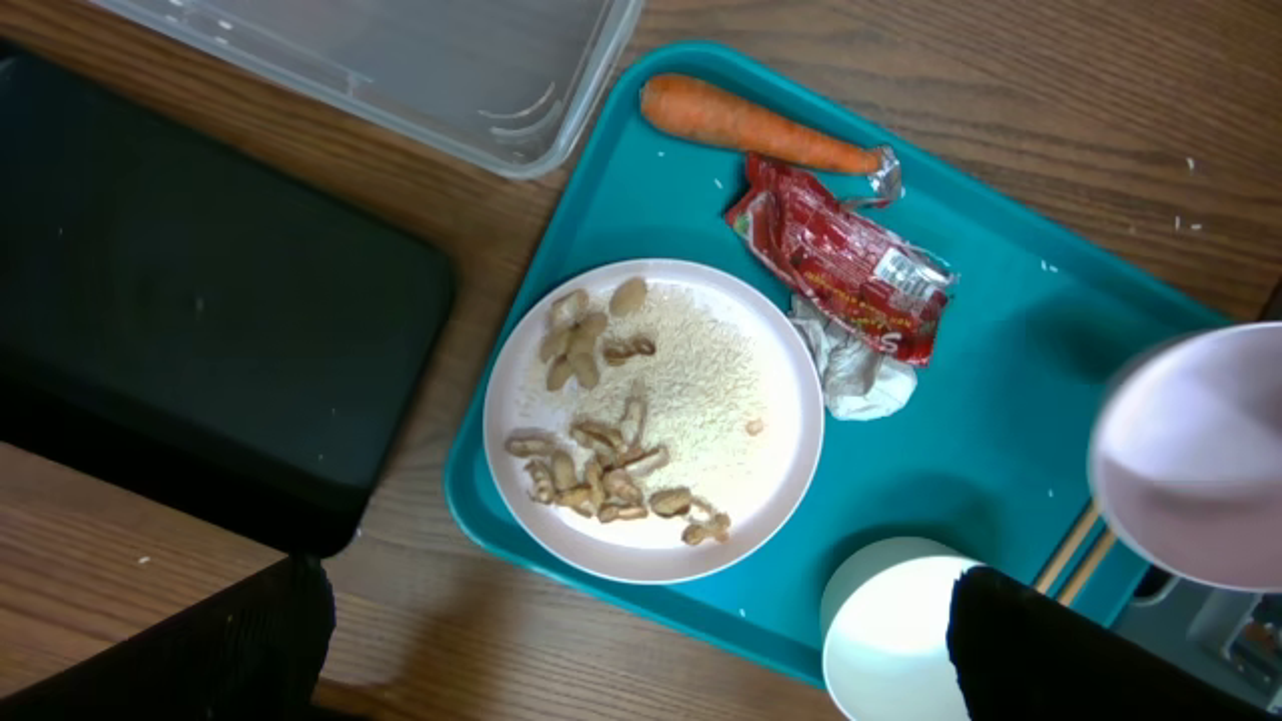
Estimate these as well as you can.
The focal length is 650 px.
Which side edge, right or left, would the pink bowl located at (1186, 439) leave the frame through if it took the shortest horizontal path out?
right
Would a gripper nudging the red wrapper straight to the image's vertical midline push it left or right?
left
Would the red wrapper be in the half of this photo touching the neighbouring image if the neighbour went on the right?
yes
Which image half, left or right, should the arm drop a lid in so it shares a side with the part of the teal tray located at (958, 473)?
right
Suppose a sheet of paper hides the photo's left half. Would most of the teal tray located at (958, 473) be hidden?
no
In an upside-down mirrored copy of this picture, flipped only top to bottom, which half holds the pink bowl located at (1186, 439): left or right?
right
